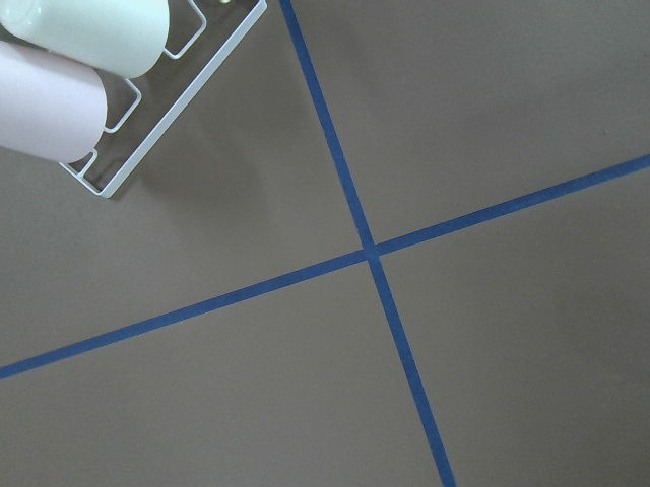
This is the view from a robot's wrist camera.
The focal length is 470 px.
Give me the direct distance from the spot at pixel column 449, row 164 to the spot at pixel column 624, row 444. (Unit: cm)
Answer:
The spot at pixel column 449, row 164 and the spot at pixel column 624, row 444 sit about 24.9cm from each other.
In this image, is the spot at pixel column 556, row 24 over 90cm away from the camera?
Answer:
No
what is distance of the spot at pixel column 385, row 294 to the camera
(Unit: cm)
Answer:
The distance from the camera to the spot at pixel column 385, row 294 is 38.0cm.
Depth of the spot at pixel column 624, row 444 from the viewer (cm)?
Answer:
The distance from the camera to the spot at pixel column 624, row 444 is 34.9cm.
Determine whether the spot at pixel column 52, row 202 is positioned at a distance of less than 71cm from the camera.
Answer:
Yes
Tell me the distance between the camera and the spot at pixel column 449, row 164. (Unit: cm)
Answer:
The spot at pixel column 449, row 164 has a depth from the camera of 38.4cm.
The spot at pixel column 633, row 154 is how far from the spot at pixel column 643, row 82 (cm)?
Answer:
The real-world distance between the spot at pixel column 643, row 82 and the spot at pixel column 633, row 154 is approximately 5.9cm.
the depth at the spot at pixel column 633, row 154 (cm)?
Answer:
Seen from the camera, the spot at pixel column 633, row 154 lies at a depth of 36.7cm.
